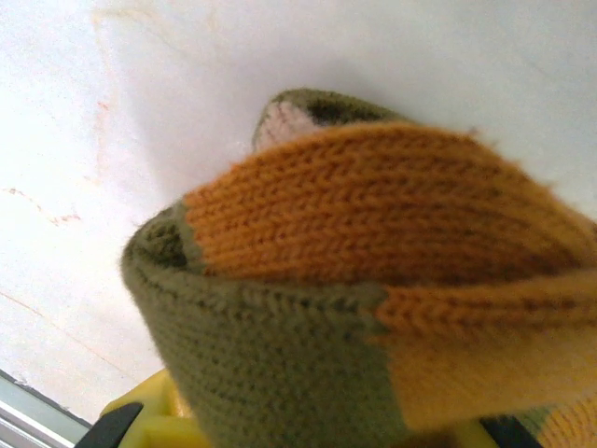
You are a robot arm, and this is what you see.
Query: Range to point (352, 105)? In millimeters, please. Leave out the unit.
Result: 58
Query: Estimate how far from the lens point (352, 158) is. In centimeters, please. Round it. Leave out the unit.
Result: 5
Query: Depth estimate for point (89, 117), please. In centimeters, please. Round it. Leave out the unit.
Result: 8
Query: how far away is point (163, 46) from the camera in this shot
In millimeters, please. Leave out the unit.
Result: 64
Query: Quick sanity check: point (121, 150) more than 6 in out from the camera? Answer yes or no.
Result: no
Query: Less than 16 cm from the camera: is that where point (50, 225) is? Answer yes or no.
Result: yes
